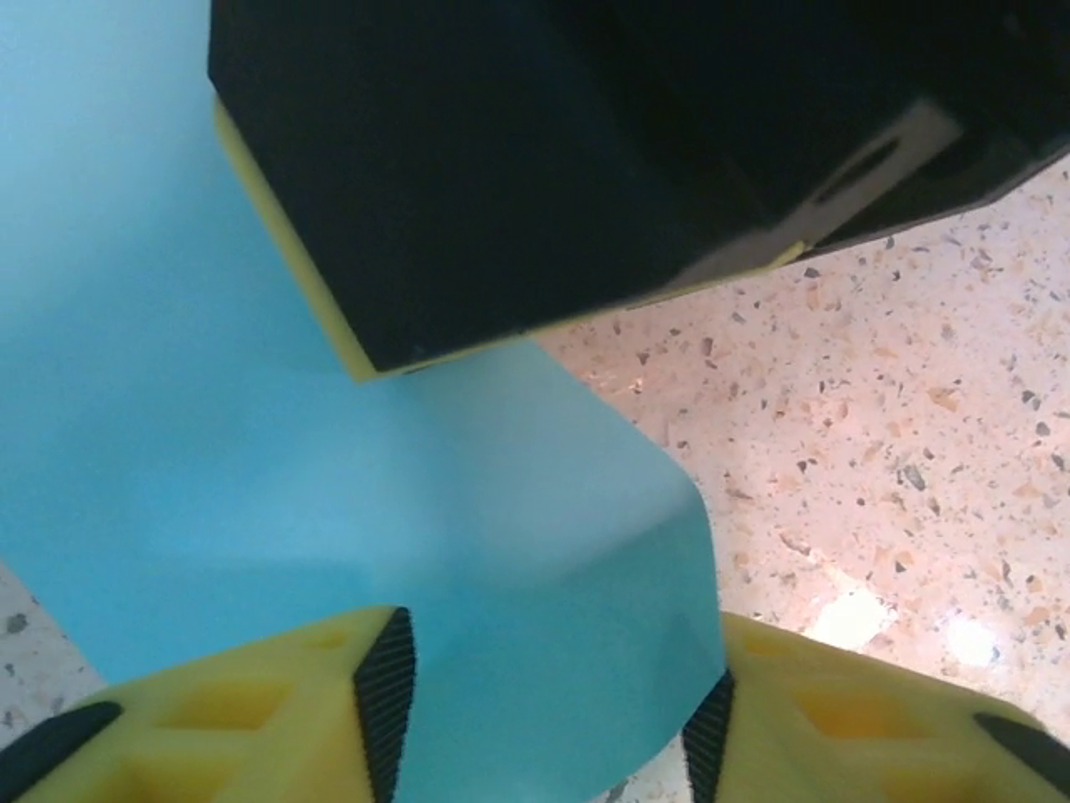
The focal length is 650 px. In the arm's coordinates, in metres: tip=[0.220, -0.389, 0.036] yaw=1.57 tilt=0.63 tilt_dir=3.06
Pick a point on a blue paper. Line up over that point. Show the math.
Blue paper: pixel (209, 494)
Going straight down, the gripper lands at: (537, 613)
Offset right in the image: about -0.059 m
Offset up in the image: about 0.020 m
Image right, in the arm's axes = (cos(yaw), sin(yaw)) = (cos(1.57), sin(1.57)) = (0.001, 1.000)
Image up, in the arm's axes = (-sin(yaw), cos(yaw)) = (-1.000, 0.001)
Move = offset right * image right + offset up * image up = -0.059 * (0.001, 1.000) + 0.020 * (-1.000, 0.001) = (-0.020, -0.059) m
Goal = tip + move = (0.220, -0.389) + (-0.020, -0.059) = (0.200, -0.448) m
Length of the move = sqrt((-0.020)^2 + (-0.059)^2) = 0.062 m
Lined up already (within 0.02 m)? 0.062 >= 0.02, so no
